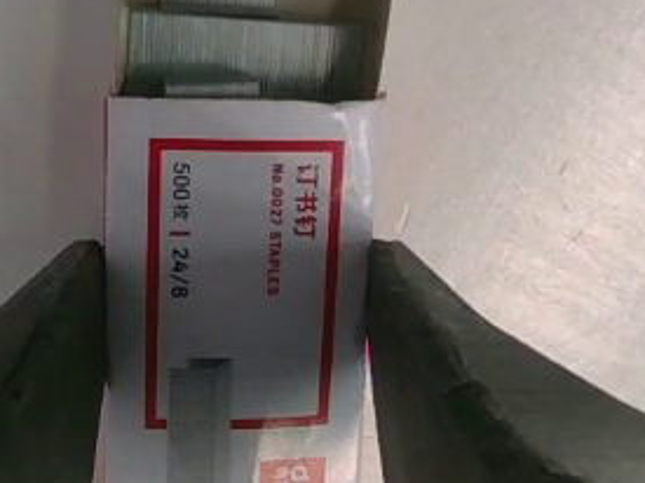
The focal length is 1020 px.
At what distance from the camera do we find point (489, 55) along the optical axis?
0.15 meters

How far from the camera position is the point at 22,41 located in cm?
14.0

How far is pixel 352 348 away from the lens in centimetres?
14.6

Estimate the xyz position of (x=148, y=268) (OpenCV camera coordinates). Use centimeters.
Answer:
(-2.4, 0.4, 13.7)

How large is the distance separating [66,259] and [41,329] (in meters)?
0.03

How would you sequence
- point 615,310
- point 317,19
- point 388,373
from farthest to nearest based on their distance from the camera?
1. point 615,310
2. point 317,19
3. point 388,373

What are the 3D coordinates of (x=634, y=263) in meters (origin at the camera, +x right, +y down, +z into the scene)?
(0.049, 0.003, 0.166)

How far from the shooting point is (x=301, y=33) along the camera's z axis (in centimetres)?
14.3

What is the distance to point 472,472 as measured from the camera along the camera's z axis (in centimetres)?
8.2

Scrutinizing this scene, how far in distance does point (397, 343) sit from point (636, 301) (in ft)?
0.21

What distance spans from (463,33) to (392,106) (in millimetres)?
15

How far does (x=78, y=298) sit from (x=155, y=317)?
21mm

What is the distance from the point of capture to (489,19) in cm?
15.1

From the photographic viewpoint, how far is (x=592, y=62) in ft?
0.51

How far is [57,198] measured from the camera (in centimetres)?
14.7

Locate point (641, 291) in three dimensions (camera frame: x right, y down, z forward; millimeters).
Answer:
(51, 8, 168)

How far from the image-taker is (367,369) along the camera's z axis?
5.76 inches

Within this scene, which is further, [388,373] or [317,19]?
[317,19]

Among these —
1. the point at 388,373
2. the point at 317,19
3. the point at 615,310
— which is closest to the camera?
the point at 388,373

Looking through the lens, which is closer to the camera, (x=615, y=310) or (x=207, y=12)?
(x=207, y=12)

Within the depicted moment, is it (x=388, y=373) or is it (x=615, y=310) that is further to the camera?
(x=615, y=310)

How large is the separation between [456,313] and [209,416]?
0.153ft
